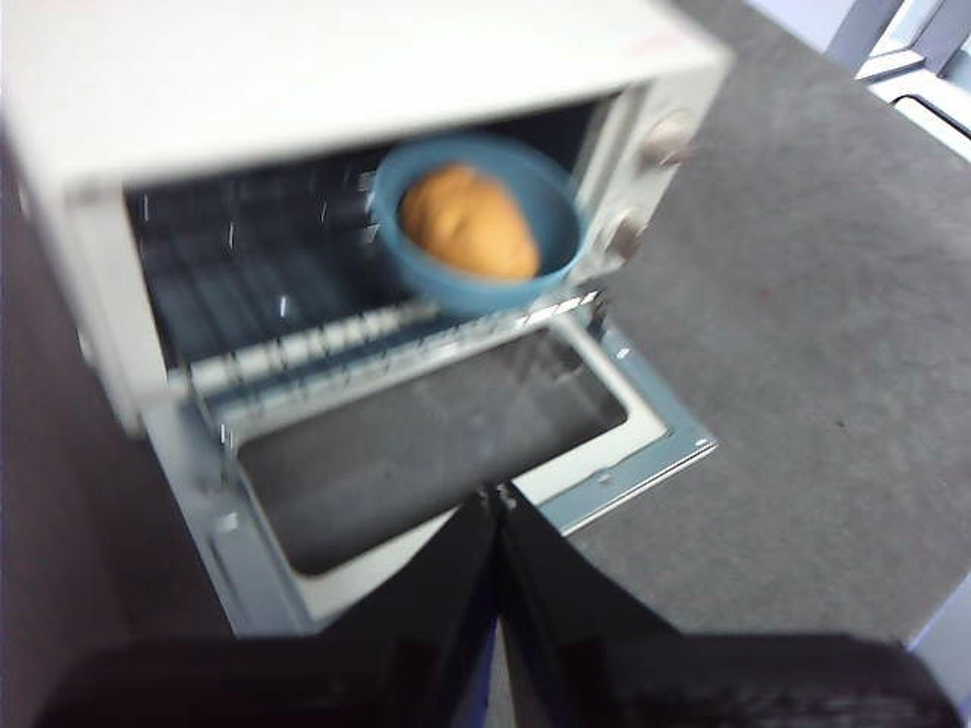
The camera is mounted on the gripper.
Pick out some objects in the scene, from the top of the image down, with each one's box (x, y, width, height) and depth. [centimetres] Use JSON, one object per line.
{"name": "white toaster oven", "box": [3, 0, 725, 634], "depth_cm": 41.9}
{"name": "blue bowl", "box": [372, 133, 212, 182], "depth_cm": 42.4}
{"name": "orange bread roll", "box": [399, 164, 141, 117], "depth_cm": 37.9}

